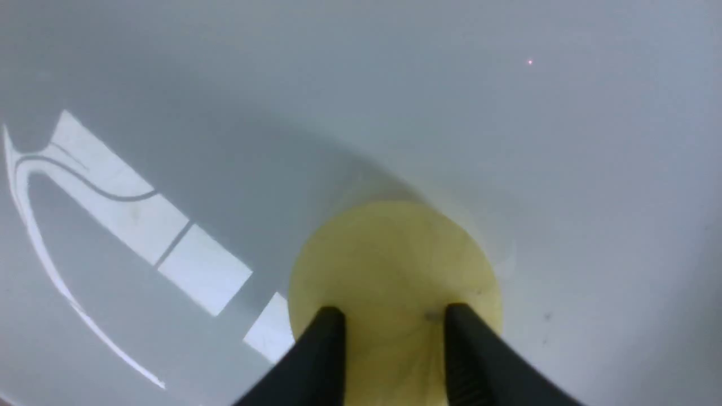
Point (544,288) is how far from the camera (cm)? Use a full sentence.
Looking through the camera, point (544,288) is about 14.8 centimeters away.

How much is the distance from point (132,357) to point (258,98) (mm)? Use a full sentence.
The actual distance between point (132,357) and point (258,98) is close to 97 millimeters.

